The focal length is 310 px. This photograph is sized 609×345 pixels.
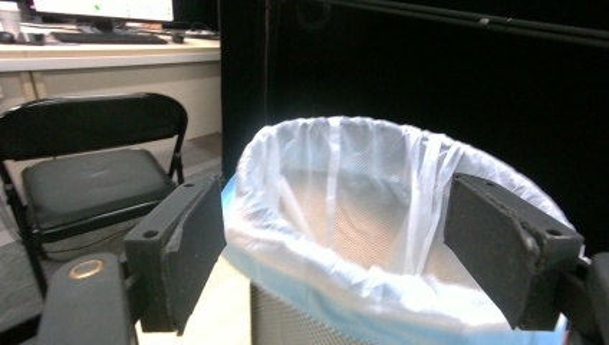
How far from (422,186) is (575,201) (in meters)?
0.920

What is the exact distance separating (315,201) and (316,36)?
1249mm

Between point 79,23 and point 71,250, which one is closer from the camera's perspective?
point 71,250

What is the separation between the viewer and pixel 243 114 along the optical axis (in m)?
1.573

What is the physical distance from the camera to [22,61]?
1.070 meters

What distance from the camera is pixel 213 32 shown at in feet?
6.387

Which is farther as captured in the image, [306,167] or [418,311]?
[306,167]

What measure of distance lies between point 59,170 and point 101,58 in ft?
1.707

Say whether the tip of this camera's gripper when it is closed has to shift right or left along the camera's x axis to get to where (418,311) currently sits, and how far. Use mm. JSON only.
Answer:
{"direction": "right", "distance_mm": 41}

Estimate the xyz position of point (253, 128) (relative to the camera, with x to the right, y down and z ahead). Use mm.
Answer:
(-272, -234, 1654)

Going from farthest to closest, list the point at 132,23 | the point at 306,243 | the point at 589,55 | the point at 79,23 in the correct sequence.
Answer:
the point at 132,23, the point at 79,23, the point at 589,55, the point at 306,243

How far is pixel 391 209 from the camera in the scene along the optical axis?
0.367 metres

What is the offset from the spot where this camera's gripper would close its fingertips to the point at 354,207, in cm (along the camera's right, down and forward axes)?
(5.0, 3.5, 26.3)

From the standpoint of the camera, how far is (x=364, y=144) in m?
0.342

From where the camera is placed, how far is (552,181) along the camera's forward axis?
0.959m

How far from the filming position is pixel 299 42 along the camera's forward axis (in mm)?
1494

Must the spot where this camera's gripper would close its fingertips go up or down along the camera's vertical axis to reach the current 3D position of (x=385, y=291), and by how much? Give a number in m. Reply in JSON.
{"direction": "down", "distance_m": 0.046}

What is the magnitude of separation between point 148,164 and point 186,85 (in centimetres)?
65.2

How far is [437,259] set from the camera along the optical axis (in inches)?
12.87

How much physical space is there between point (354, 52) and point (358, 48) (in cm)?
2.7

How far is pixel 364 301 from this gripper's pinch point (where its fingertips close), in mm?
61

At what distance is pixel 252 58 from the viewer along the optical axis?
1461 mm

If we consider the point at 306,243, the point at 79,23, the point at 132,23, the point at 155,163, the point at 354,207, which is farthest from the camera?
the point at 132,23

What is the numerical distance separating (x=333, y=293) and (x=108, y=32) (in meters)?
1.809

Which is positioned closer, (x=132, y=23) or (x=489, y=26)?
(x=489, y=26)

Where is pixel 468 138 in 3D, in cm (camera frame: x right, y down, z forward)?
(57.9, -12.0, 109.6)

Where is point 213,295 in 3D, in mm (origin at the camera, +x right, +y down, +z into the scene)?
(-128, 172, 436)
